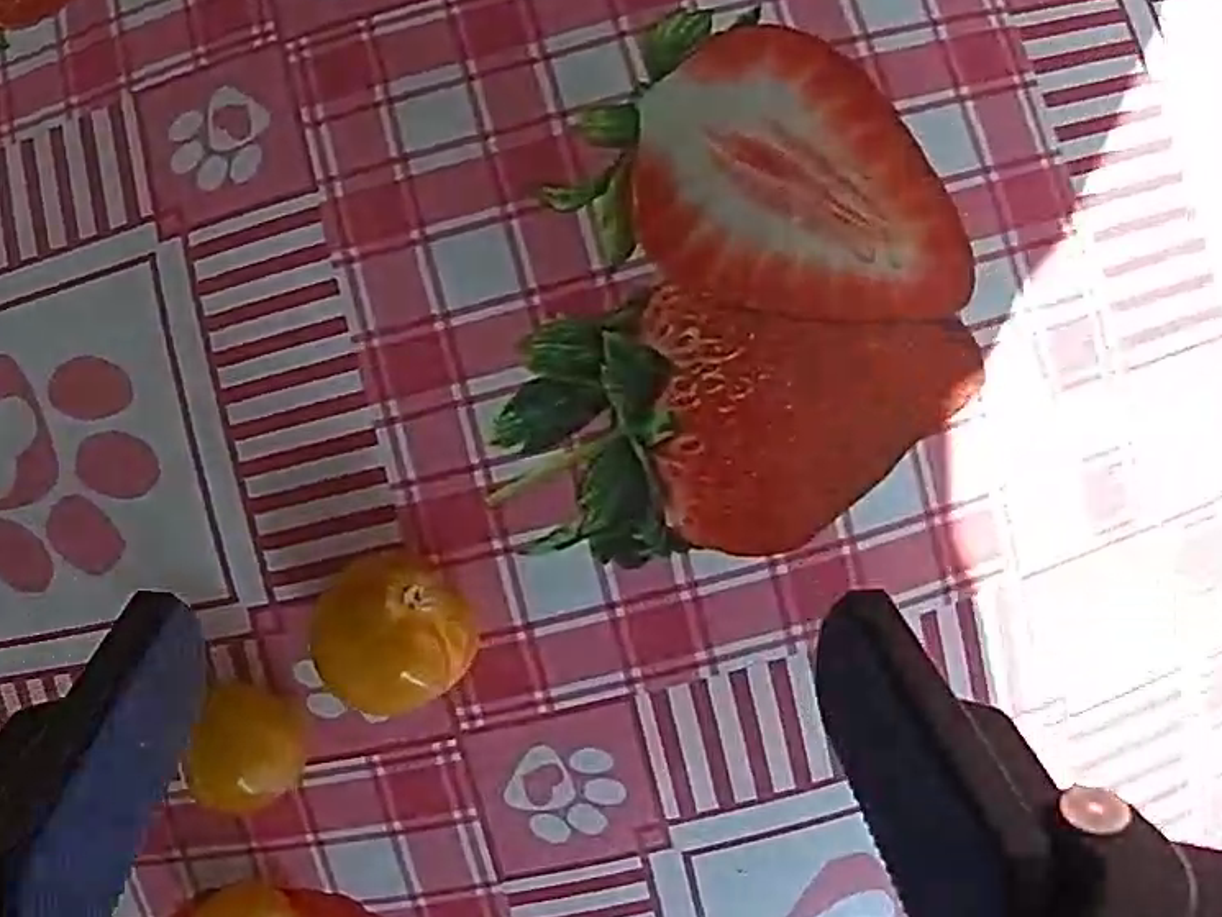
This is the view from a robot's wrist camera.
(1) To slip past the strawberry-print cloth near (1219, 53) without contact, should the gripper travel along the right or left part of the frame? Return JSON.
Solution: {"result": "left"}
(2) If told to leave out the wider object, which of the yellow-orange tomato near (389, 622) or the red fruit near (781, 194) would you keep? Return JSON.
Solution: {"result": "the yellow-orange tomato"}
(3) Would the NumPy slice img[:, img.shape[1] // 2:] include the part of the strawberry-print cloth near (1219, 53)? Return JSON.
Solution: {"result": "yes"}
(4) If only a small saucer is free to put one down on, which would fit on it more easily, the yellow-orange tomato near (389, 622) or the red fruit near (781, 194)? Return JSON.
Solution: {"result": "the yellow-orange tomato"}
(5) Which direction of camera yaw, left or right, would bring the yellow-orange tomato near (389, 622) closer to the middle of the image? Return JSON.
Solution: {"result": "left"}
(6) With image x growing to the right, if the target is the yellow-orange tomato near (389, 622) and the gripper is at the red fruit near (781, 194), is the error (target x minus gripper x) negative or positive? Return JSON.
Solution: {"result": "negative"}
